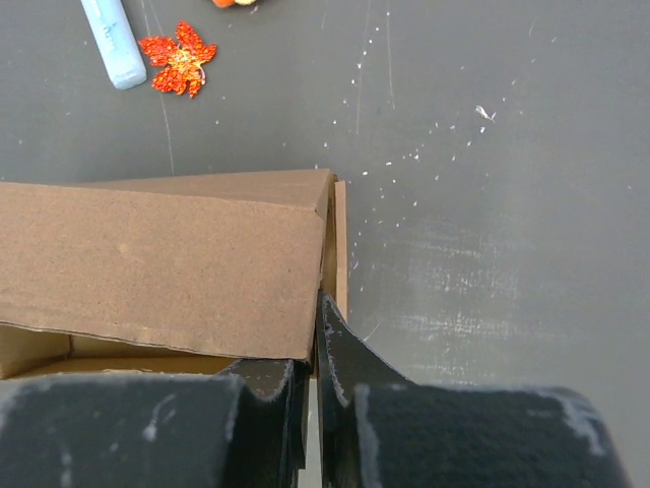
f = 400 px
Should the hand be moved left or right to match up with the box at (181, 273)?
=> left
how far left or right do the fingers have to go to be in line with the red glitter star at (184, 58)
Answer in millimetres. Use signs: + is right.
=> -86
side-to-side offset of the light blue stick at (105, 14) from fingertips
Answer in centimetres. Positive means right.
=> -13.4
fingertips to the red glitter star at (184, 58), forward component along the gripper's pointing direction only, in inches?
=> 6.9
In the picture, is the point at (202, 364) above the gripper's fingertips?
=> no
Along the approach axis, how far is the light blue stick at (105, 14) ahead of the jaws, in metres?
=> 0.192
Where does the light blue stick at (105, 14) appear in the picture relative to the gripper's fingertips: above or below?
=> above
